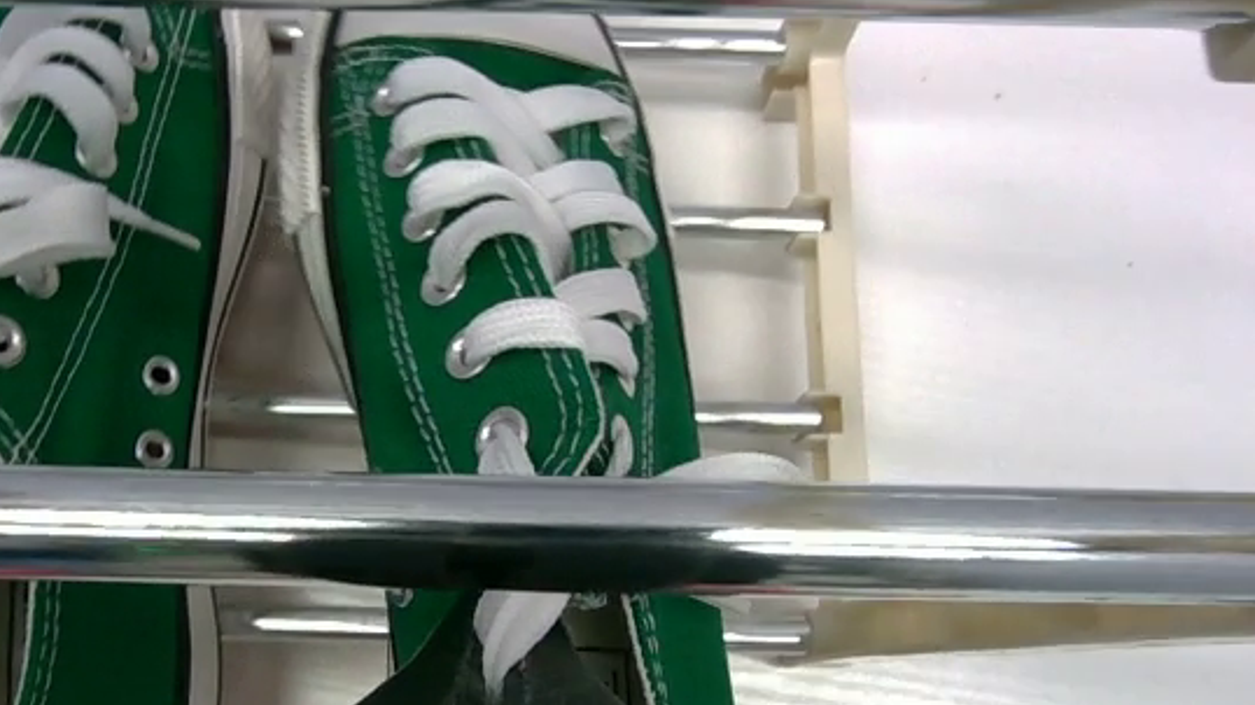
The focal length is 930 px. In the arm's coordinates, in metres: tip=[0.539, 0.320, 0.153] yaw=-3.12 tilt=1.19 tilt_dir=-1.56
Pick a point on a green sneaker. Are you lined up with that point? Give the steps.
Green sneaker: at (470, 194)
Spot straight below the gripper: (506, 602)
Error right in the picture ~ -0.006 m
Error up in the picture ~ 0.065 m
Picture right, in the arm's axes = (cos(yaw), sin(yaw)) = (cos(-3.12), sin(-3.12)) = (-1.000, -0.022)
Picture up, in the arm's axes = (-sin(yaw), cos(yaw)) = (0.022, -1.000)
Move = error right * picture right + error up * picture up = -0.006 * (-1.000, -0.022) + 0.065 * (0.022, -1.000) = (0.007, -0.065) m
Goal = tip + move = (0.539, 0.320) + (0.007, -0.065) = (0.546, 0.255) m
Distance to move = sqrt(0.007**2 + (-0.065)**2) = 0.065 m
Lined up (within 0.02 m)? 0.065 >= 0.02, so no
